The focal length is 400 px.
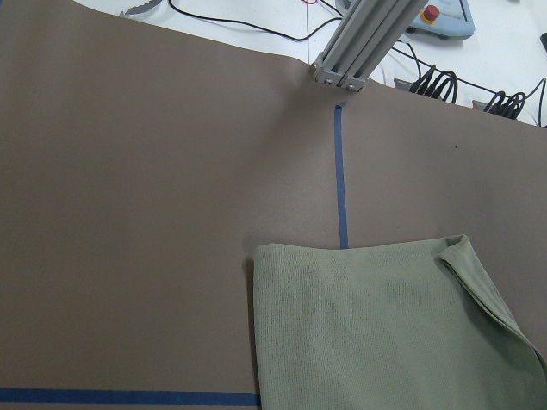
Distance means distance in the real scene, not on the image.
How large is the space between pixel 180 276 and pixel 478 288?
34.5 cm

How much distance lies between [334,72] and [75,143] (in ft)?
1.030

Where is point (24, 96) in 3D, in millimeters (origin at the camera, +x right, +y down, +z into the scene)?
(-245, -107, 393)

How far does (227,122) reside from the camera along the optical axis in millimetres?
457

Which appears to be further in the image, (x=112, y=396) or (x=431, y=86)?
(x=431, y=86)

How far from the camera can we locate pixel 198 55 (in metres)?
0.481

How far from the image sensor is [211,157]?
434 mm

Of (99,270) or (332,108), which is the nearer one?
(99,270)

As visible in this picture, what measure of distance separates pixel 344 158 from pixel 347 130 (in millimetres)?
42

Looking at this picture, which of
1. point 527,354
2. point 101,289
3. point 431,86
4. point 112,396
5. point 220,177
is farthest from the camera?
point 431,86

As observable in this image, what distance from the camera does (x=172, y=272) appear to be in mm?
373

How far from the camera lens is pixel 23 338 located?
31.6 centimetres

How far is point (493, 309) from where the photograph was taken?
0.464 m

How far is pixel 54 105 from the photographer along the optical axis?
1.310 feet

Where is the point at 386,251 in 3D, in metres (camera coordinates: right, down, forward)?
(0.129, 0.054, 0.458)

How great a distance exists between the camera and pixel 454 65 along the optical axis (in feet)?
2.655

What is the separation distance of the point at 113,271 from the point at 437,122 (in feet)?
1.537

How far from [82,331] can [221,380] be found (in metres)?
0.125

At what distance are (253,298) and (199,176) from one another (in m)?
0.138

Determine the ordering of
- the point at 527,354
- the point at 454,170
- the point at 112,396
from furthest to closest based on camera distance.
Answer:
the point at 454,170, the point at 527,354, the point at 112,396

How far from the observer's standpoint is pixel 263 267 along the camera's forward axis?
40.0 centimetres

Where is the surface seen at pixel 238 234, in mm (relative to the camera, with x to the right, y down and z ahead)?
(-36, 30, 410)

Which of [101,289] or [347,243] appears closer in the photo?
[101,289]
